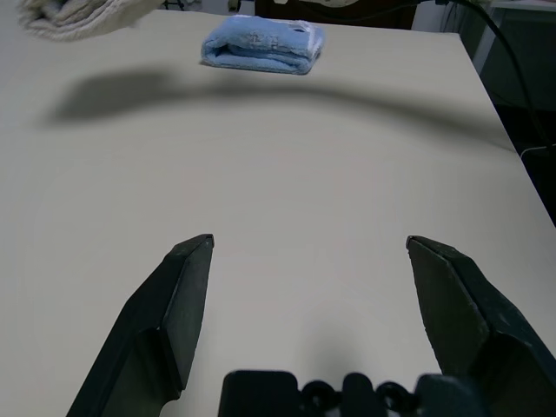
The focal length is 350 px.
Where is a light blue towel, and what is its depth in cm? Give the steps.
Location: (248, 43)
Edges: (260, 71), (265, 19)
Apparent span = √((265 - 260)² + (71 - 19)²) = 52 px
Physical span ≈ 7.5 cm
Distance from the camera = focal length × physical span / apparent span = 350 × 7.5 / 52 = 50.5 cm
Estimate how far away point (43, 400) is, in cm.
17.2
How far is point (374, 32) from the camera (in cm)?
69.7
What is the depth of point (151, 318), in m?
0.08
